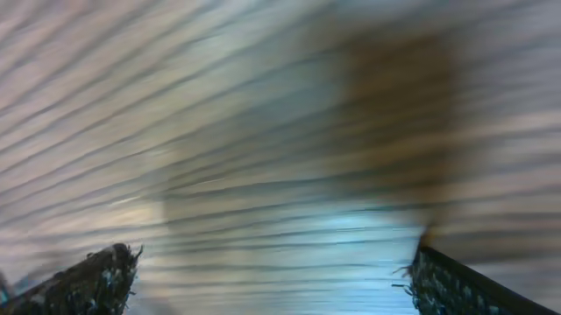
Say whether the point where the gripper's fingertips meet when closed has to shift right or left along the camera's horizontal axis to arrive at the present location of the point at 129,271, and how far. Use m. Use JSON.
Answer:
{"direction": "left", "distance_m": 0.048}

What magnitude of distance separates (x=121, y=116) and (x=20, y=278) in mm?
130

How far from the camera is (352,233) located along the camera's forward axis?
0.322 ft

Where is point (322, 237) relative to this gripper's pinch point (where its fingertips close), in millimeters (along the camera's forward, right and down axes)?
(7, 16, -6)

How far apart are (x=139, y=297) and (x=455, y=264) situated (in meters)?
0.137

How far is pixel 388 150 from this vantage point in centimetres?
8.5

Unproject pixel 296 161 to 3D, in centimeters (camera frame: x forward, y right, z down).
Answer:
(9.3, 0.6, 0.2)

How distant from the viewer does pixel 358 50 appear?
0.077 metres

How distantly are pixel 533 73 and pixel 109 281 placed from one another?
0.410 ft

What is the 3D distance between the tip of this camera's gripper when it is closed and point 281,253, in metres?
0.014

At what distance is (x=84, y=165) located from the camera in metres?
0.116

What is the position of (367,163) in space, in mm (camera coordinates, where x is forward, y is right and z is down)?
(88, 28, 2)

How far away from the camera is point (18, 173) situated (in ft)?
0.415

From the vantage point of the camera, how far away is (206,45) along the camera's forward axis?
0.284ft

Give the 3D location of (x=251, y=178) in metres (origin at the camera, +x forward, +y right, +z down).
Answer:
(0.100, -0.009, 0.008)

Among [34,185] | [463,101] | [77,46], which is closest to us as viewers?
[463,101]

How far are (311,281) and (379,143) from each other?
0.061 meters

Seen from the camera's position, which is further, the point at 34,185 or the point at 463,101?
the point at 34,185

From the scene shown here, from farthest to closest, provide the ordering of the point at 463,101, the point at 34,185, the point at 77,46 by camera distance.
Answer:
the point at 34,185
the point at 77,46
the point at 463,101

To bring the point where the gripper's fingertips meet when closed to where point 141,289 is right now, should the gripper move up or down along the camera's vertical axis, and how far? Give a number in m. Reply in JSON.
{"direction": "down", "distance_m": 0.029}

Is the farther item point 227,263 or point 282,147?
point 227,263

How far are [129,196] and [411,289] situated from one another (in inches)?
4.49

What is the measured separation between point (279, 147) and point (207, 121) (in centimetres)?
2.6

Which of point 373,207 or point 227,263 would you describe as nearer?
point 373,207

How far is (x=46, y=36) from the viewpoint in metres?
0.098

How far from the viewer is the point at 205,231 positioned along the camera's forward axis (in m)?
0.113

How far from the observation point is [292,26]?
0.260ft
